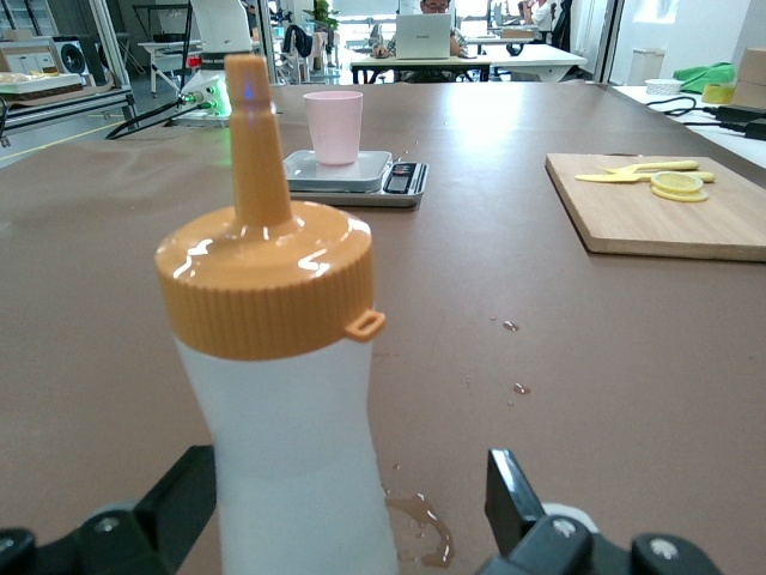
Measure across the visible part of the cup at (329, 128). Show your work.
Actual span: about 6.5 cm
Edge pixels: (309, 128), (360, 128)
Span in pixels = 360 - 309 = 51 px
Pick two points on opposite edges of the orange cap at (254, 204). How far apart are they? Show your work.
Actual span: about 6.4 cm
Edge pixels: (226, 60), (284, 356)
Span in pixels = sqrt((284 - 226)^2 + (356 - 60)^2) = 302 px
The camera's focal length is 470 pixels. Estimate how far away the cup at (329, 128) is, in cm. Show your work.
Depth = focal length * actual span / span in pixels = 470 * 6.5 / 51 = 59.9 cm
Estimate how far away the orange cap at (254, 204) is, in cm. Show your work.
Depth = focal length * actual span / span in pixels = 470 * 6.4 / 302 = 10.0 cm
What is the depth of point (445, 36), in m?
2.660
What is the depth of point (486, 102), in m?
1.286
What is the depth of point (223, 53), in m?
1.029
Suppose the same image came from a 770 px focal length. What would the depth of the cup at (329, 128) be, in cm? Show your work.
Depth = focal length * actual span / span in pixels = 770 * 6.5 / 51 = 98.1 cm
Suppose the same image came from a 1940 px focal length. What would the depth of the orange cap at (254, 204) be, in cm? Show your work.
Depth = focal length * actual span / span in pixels = 1940 * 6.4 / 302 = 41.1 cm
